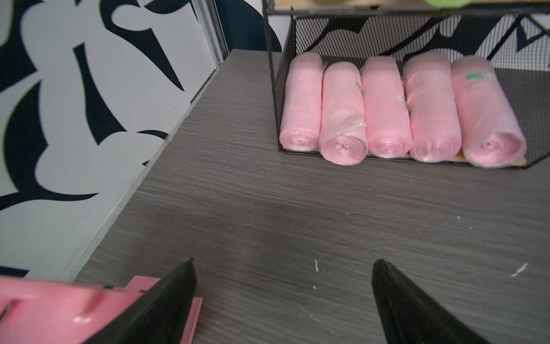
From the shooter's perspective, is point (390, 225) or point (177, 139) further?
point (177, 139)

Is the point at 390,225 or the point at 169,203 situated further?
the point at 169,203

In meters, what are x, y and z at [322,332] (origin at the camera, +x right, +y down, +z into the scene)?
(0.035, 0.131, 0.162)

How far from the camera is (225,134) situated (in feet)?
0.98

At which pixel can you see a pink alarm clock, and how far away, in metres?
(59, 309), 0.083 metres

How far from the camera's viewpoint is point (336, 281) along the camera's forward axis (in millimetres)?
181

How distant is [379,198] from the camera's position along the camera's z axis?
0.22 meters

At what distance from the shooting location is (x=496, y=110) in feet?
0.67

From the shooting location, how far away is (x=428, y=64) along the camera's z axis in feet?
0.82

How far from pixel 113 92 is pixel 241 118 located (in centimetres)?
18.9

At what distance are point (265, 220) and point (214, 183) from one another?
85 millimetres

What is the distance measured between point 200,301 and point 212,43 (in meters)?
0.48

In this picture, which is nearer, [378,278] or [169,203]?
[378,278]

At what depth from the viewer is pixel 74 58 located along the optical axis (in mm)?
235

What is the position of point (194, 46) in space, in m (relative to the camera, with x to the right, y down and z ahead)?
(-0.191, -0.249, 0.430)

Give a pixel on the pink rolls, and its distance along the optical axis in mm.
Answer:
(387,110), 224 mm

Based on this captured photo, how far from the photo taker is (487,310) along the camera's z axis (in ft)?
0.53

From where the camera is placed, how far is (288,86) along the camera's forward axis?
0.25 m

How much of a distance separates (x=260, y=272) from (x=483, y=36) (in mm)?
516
